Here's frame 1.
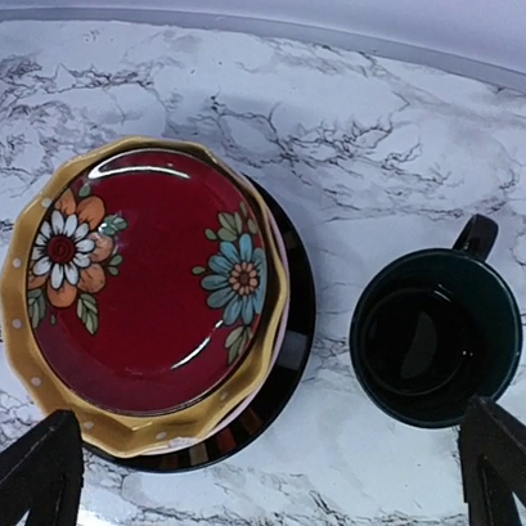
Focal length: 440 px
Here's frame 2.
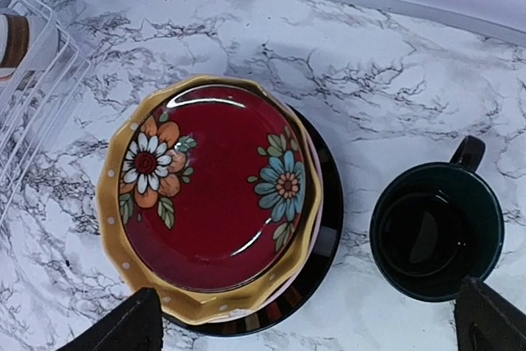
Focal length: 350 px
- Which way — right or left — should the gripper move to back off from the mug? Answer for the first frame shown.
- Left.
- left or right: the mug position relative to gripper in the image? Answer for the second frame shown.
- Right.
